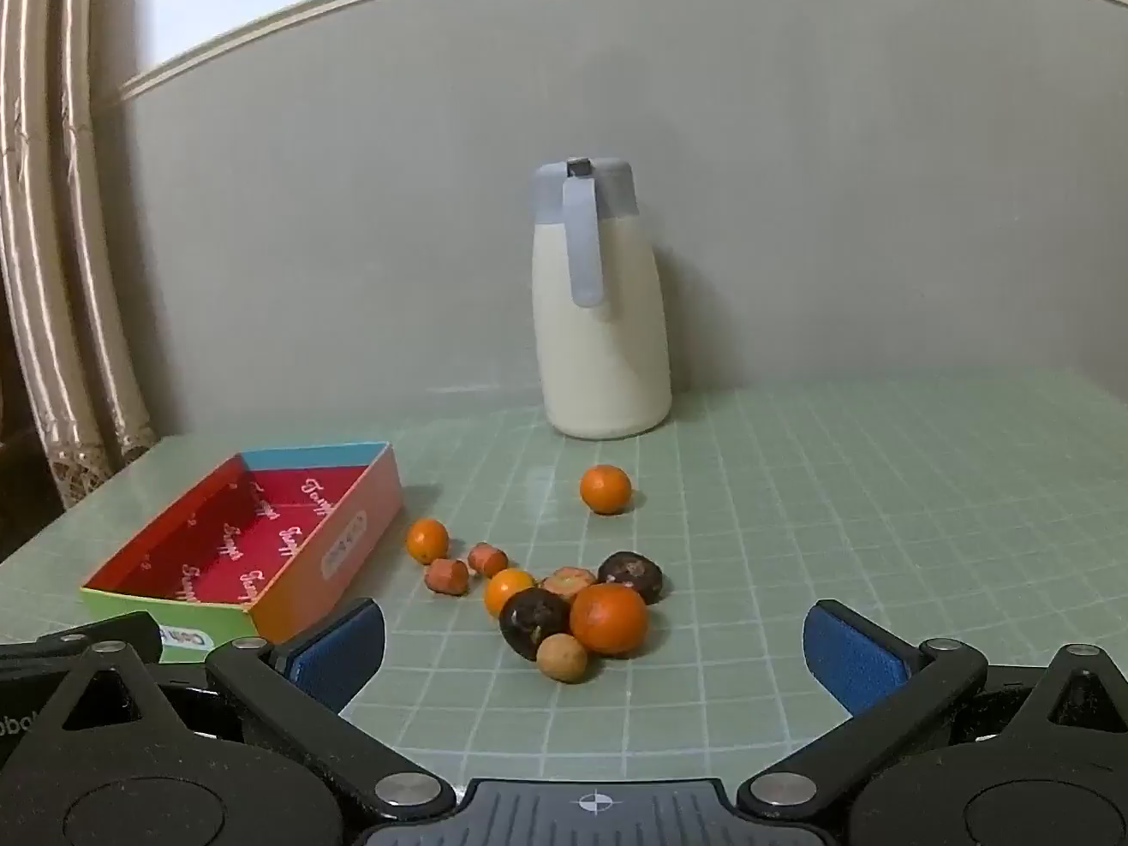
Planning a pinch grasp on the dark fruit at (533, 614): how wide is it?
approximately 3.8 cm

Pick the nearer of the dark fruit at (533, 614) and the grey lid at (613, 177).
the dark fruit

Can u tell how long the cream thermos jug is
approximately 26.3 cm

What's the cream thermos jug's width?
approximately 12.0 cm

